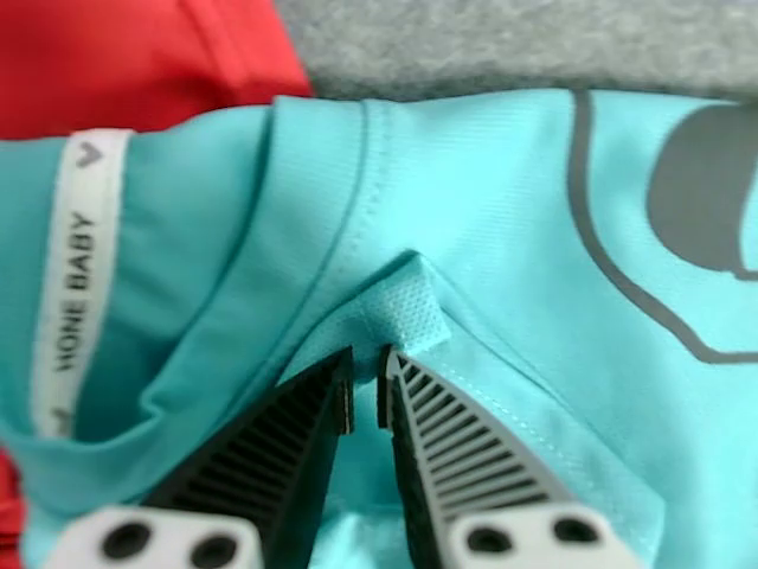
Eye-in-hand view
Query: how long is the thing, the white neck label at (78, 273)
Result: 7.1 centimeters
